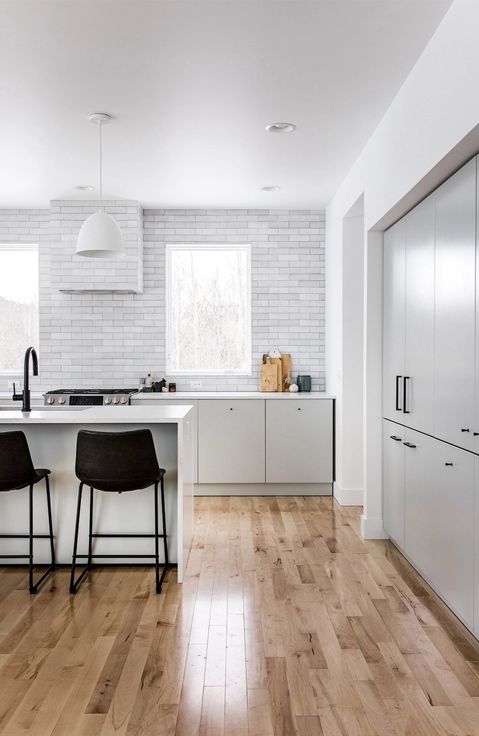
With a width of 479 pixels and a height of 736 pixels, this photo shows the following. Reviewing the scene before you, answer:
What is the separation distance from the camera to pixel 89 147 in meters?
4.24

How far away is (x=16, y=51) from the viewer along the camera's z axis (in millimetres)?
2893

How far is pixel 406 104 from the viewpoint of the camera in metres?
3.18

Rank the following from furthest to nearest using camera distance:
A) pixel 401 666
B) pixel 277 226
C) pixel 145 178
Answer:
1. pixel 277 226
2. pixel 145 178
3. pixel 401 666

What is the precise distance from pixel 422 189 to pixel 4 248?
4.67 metres

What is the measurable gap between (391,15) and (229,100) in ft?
3.72

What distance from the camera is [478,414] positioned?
8.02ft

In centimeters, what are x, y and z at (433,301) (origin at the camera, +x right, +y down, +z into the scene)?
(102, -35, 299)

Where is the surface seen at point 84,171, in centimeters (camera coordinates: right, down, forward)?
(-131, -166, 481)

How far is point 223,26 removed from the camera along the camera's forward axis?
2.66m

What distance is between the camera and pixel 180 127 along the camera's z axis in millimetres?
3840

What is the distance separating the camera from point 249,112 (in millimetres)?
3602

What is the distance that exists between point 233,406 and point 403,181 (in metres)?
2.83

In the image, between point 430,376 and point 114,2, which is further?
point 430,376

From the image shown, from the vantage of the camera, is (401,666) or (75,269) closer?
(401,666)

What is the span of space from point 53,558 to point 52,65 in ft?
9.41

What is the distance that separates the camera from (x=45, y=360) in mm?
6008

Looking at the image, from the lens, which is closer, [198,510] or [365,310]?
[365,310]

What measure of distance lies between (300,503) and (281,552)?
1.41 m

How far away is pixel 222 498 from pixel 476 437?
3.36 meters

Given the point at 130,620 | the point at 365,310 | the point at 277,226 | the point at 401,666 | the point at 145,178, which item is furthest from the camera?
the point at 277,226

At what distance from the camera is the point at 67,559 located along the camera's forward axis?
3.62m

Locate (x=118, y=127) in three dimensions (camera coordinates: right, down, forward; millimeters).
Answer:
(-812, -1619, 3838)
